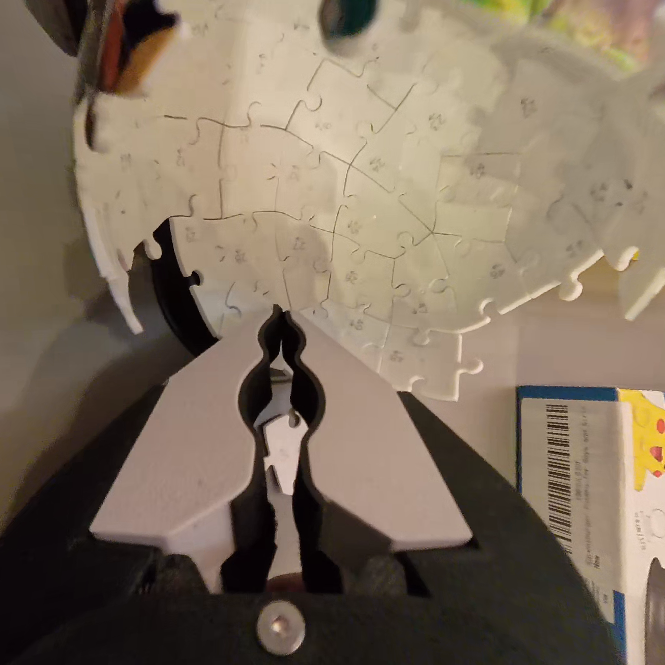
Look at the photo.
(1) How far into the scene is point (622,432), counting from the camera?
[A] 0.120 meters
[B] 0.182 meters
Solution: B
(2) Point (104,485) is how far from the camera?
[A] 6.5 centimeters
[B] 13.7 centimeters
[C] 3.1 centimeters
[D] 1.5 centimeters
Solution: A
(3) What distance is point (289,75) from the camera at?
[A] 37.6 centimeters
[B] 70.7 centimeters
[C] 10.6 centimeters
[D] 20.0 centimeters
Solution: C
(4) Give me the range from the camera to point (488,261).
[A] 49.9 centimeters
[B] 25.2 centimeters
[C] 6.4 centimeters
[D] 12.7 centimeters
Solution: D
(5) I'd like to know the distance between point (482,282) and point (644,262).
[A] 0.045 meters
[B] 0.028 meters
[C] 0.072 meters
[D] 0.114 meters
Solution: A
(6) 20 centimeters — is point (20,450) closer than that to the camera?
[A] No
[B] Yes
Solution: B
